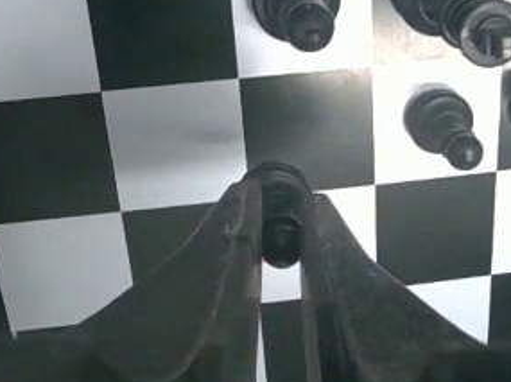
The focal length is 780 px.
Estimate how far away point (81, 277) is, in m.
0.20
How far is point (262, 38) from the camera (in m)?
0.18
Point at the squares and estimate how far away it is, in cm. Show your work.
Location: (174, 18)
Edges: (92, 23), (230, 9)
Span in pixels = √((230 - 92)² + (23 - 9)²) = 139 px
Real span ≈ 3.1 cm
Distance from the camera = focal length × real span / span in pixels = 780 × 3.1 / 139 = 17.4 cm
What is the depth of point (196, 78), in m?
0.18
